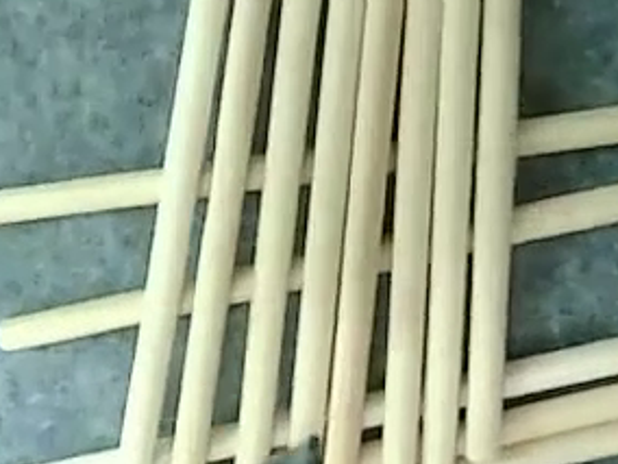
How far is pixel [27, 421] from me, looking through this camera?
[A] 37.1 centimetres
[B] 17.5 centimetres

B

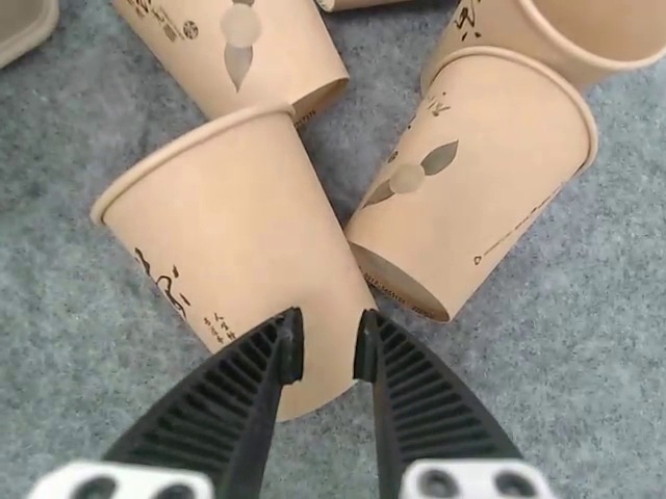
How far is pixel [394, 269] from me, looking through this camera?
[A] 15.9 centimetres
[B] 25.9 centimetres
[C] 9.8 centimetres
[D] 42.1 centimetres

A

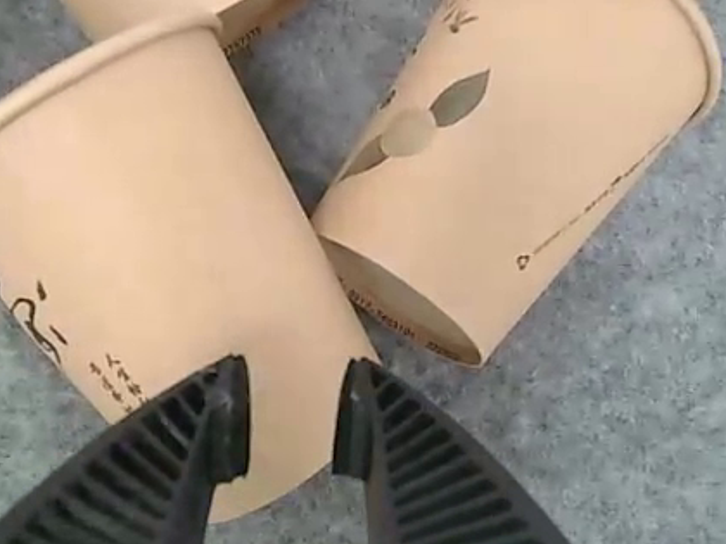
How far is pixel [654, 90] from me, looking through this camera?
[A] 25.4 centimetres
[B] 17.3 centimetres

B

